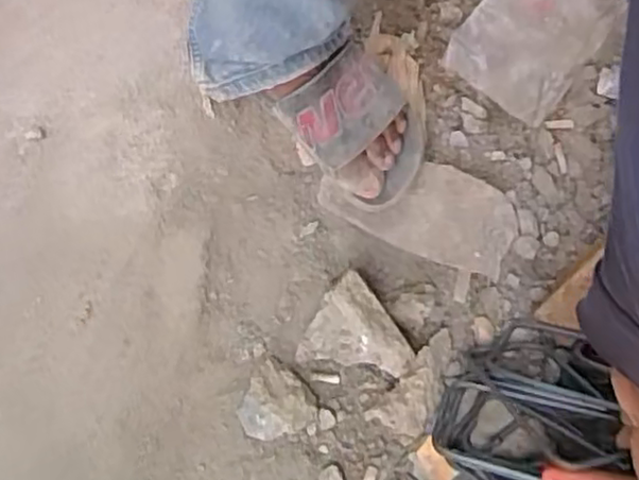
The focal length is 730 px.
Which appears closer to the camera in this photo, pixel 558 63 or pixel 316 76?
pixel 316 76

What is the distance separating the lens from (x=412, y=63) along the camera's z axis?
2.506 feet

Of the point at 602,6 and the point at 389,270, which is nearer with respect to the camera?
the point at 389,270

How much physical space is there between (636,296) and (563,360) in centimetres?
31.1

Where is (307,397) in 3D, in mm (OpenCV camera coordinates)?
(-10, 131, 612)

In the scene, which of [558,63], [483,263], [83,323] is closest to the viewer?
[83,323]

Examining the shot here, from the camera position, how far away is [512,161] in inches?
28.58

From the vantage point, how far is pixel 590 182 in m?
0.720

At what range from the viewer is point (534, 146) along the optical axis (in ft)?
2.396

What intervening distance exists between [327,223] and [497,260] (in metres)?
0.159

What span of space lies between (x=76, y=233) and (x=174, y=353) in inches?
5.34

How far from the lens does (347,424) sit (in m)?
0.623

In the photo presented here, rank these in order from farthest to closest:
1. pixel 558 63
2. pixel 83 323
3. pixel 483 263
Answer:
pixel 558 63, pixel 483 263, pixel 83 323

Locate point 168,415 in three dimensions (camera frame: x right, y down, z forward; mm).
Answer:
(-126, 146, 607)

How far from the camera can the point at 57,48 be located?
0.714 m

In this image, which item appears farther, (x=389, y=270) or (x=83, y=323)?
(x=389, y=270)

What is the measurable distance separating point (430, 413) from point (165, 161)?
0.329 m

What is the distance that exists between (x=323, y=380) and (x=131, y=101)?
0.322 meters

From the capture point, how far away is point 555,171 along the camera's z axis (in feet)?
2.359

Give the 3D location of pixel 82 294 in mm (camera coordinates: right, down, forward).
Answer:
(-202, 46, 616)

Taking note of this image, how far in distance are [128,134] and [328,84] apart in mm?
197

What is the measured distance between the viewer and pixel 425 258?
0.678 meters

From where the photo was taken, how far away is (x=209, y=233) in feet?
2.190
